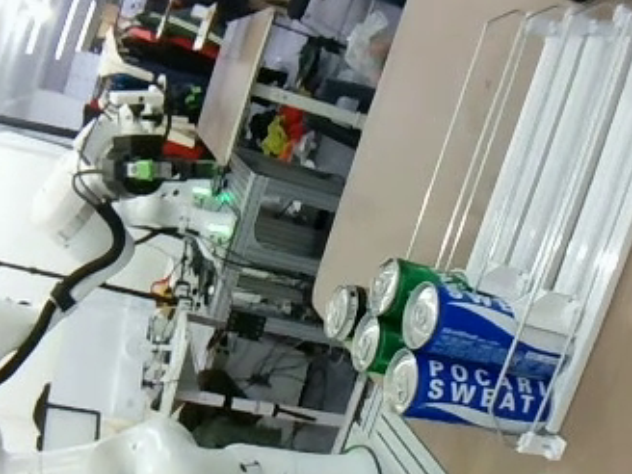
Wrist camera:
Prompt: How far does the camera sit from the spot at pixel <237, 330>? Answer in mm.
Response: About 2982 mm.

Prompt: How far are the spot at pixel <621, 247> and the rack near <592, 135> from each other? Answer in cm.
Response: About 11.9 cm.

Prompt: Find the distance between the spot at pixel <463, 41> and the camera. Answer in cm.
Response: About 89.2 cm.

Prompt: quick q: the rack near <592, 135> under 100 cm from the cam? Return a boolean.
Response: True

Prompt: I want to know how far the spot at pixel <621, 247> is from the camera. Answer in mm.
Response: About 514 mm.

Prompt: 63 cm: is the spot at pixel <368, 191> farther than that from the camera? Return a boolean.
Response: True

